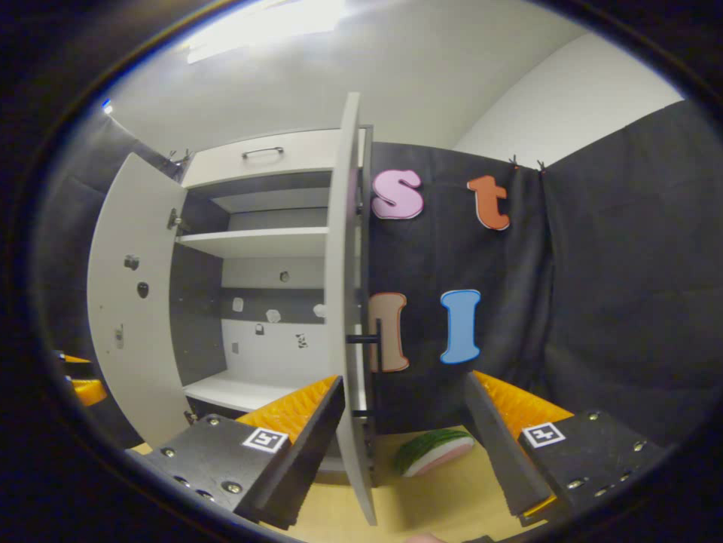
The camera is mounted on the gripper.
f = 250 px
Question: Give me the depth of the point at x=305, y=368. Reply in plain English.
Answer: 29.0 in from the camera.

Question: Tell me how far into the scene the point at x=473, y=171 sits, measured from the camera. Reply in plain English.
Answer: Approximately 35.2 in.

Question: What is the depth value of the point at x=388, y=160? Reply in plain English.
Answer: That's 35.5 in.

Question: Estimate the true distance between the point at x=541, y=170 and the point at x=288, y=348. Reply in plain English.
Answer: About 57.3 in.

Question: Estimate how far from the lens the point at x=460, y=270 is. Reply in plain English.
Answer: Estimated at 32.2 in.

Question: Tell me the distance from the viewpoint to the point at x=288, y=348. Reply in plain English.
Answer: I'd say 29.5 in.

Question: what depth is the point at x=541, y=170 at
Reply in plain English.
Answer: Roughly 34.7 in from the viewpoint.

Question: Give the depth of the point at x=500, y=271 relative to the camera. Reply in plain English.
Answer: Its depth is about 32.3 in.

